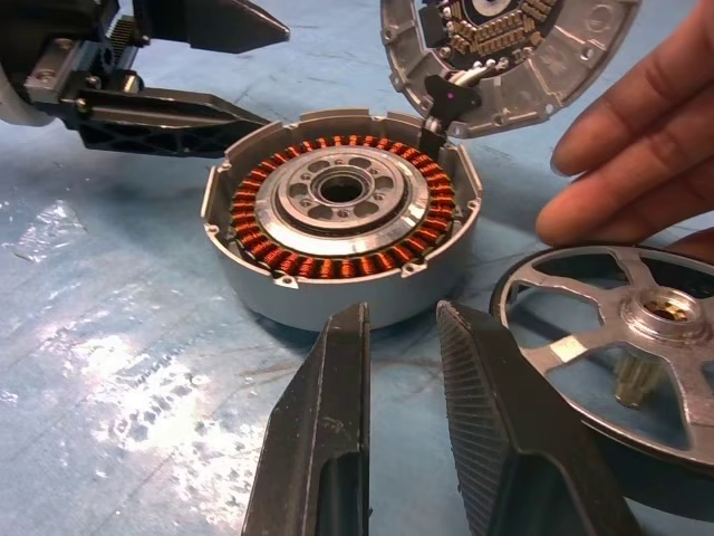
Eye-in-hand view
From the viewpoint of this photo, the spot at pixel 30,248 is 19 centimeters away.
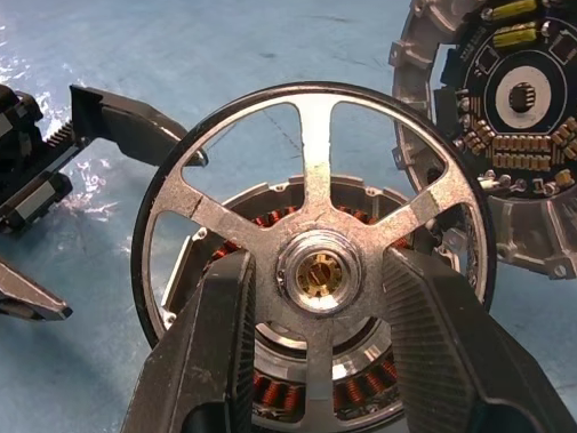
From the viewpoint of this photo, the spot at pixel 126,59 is 34 centimeters away.
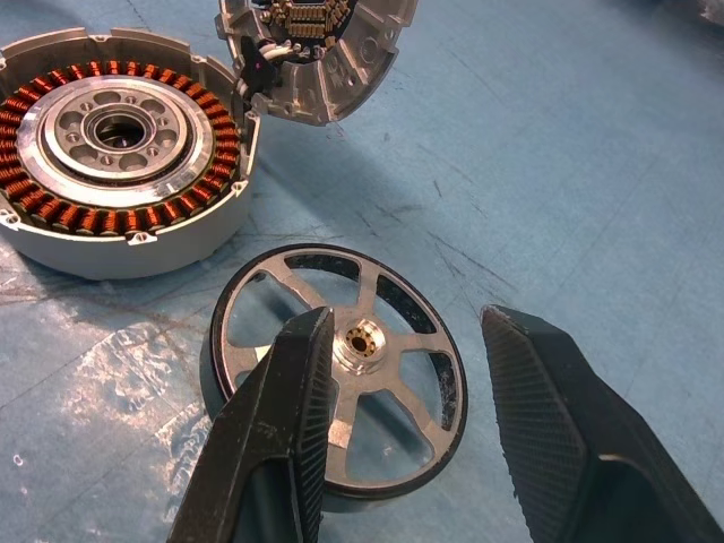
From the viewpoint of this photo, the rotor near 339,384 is 13 centimeters away.
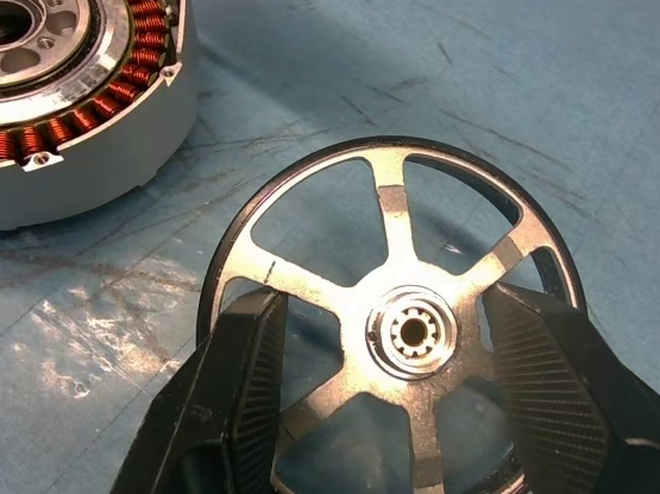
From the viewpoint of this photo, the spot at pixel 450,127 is 15 centimeters away.
